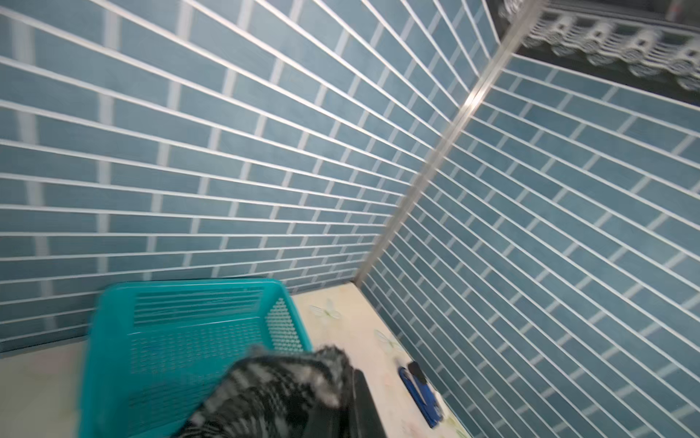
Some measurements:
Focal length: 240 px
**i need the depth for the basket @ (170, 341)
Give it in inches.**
20.2 inches

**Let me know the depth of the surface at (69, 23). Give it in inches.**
9.6 inches

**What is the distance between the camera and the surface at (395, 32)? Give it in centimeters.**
46.3 centimeters

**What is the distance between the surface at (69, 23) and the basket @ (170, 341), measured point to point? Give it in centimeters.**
49.6 centimeters

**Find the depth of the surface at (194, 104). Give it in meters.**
0.348 meters

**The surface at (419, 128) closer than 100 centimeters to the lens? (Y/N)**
Y

